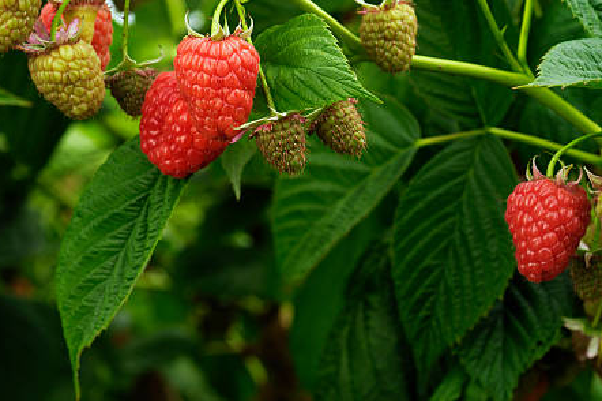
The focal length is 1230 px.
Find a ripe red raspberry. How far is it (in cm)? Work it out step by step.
Position in the image: (546, 224)
Edges: (537, 281), (561, 172)
Span in pixels = sqrt((561 - 537)^2 + (281 - 172)^2) = 112 px
True span: about 2.5 cm
Depth = focal length * true span / span in pixels = 1230 * 2.5 / 112 = 27.5 cm
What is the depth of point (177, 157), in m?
0.284
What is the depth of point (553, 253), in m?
0.271
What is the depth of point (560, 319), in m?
0.323
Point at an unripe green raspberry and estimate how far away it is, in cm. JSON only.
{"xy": [7, 2], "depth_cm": 26.7}
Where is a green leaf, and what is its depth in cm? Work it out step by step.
Position in the image: (111, 242)
Edges: (75, 383), (143, 154)
Span in pixels = sqrt((143 - 75)^2 + (383 - 154)^2) = 239 px
True span: about 5.7 cm
Depth = focal length * true span / span in pixels = 1230 * 5.7 / 239 = 29.3 cm
